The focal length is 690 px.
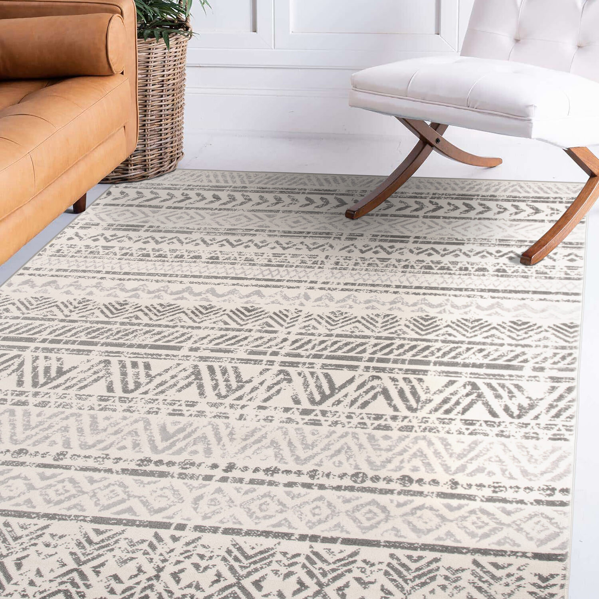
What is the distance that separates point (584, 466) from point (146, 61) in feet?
6.20

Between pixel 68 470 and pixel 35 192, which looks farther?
pixel 35 192

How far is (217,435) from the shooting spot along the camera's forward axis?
1.24 m

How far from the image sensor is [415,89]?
188cm

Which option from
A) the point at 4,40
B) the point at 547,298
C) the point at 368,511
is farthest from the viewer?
the point at 4,40

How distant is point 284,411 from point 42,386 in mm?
495

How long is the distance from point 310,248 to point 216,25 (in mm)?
1531

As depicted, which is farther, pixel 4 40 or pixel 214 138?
pixel 214 138

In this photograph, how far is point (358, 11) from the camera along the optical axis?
288cm

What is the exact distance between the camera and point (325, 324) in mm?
1592

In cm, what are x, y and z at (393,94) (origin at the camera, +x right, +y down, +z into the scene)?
(26, -57, 192)

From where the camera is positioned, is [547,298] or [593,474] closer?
[593,474]

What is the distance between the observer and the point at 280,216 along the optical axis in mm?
2186

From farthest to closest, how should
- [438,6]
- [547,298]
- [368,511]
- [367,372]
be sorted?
[438,6], [547,298], [367,372], [368,511]

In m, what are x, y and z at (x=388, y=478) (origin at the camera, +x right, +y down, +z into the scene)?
(0.15, 0.30, 1.14)

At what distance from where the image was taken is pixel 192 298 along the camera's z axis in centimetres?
172

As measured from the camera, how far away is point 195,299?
1.71m

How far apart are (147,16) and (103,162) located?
0.80 meters

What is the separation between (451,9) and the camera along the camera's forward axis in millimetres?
2793

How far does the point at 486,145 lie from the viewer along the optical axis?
287 cm

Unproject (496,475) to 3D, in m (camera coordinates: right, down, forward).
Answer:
(0.33, 0.29, 1.14)

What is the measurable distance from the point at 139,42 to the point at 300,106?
91 centimetres

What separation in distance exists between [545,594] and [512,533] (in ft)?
0.36
